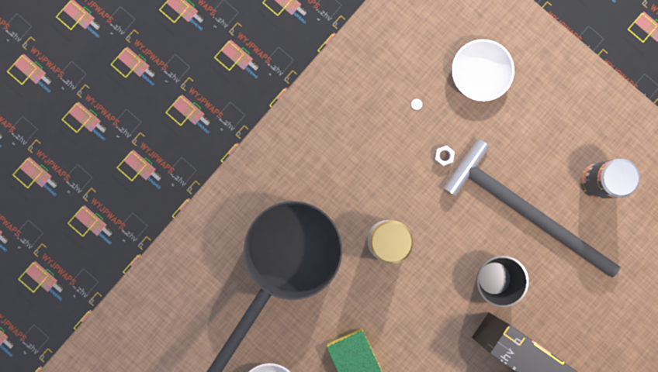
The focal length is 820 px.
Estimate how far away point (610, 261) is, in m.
1.48
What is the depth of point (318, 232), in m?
1.50
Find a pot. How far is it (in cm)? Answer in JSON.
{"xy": [285, 261], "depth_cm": 149.9}
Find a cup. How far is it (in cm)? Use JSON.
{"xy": [503, 281], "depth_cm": 149.7}
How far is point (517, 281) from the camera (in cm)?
146.4
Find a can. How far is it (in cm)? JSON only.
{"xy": [390, 241], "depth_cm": 139.4}
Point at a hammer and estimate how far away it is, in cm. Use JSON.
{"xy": [523, 207], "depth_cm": 148.1}
